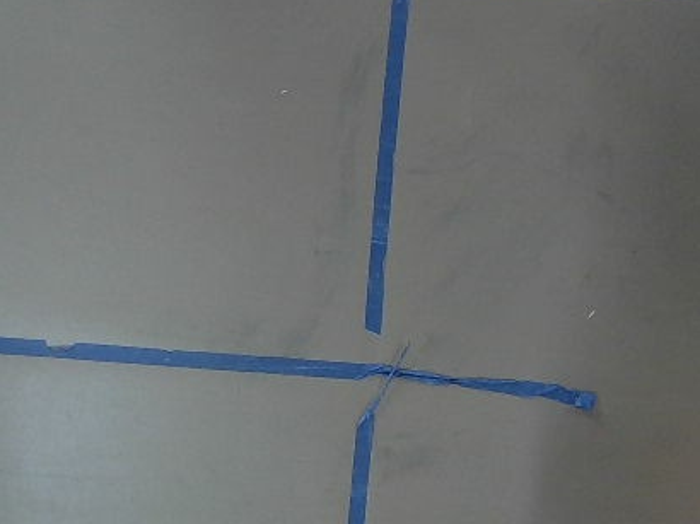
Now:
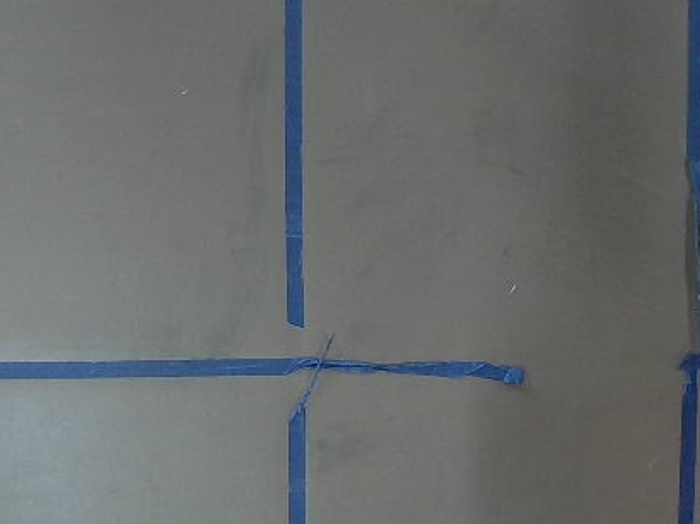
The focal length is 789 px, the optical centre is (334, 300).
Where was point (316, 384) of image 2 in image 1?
[387, 392]
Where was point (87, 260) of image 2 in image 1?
[173, 249]
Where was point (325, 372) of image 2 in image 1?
[397, 381]
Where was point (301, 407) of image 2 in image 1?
[370, 413]
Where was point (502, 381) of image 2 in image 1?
[573, 405]
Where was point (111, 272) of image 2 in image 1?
[195, 262]
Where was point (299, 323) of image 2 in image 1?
[376, 329]
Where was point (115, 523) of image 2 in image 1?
[175, 512]
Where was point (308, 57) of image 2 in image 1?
[409, 66]
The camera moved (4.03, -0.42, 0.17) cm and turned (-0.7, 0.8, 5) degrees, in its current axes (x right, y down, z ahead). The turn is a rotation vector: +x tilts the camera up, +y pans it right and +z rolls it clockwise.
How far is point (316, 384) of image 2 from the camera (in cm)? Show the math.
Match in image 1: (387, 392)
Lens distortion: small
Corrected for the turn = (387, 392) rotated by (0.7, -0.8, -5) degrees = (383, 378)
Disparity in x = 383 - 316 = 67 px
Pixels from centre = 383 - 334 = 49 px
Depth = (focal length · move right - pixels from centre · move ahead) / disparity = (789 · 4.03 - 49 · 0.17) / 67 = (3179.67 - 8.33) / 67 = 3171.34 / 67 = 47.3 cm
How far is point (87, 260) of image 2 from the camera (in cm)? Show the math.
Match in image 1: (173, 249)
Lens distortion: small
Corrected for the turn = (173, 249) rotated by (0.7, -0.8, -5) degrees = (157, 254)
Disparity in x = 157 - 87 = 70 px
Pixels from centre = 157 - 334 = -177 px
Depth = (focal length · move right - pixels from centre · move ahead) / disparity = (789 · 4.03 - (-177) · 0.17) / 70 = (3179.67 - (-30.09)) / 70 = 3209.76 / 70 = 45.9 cm
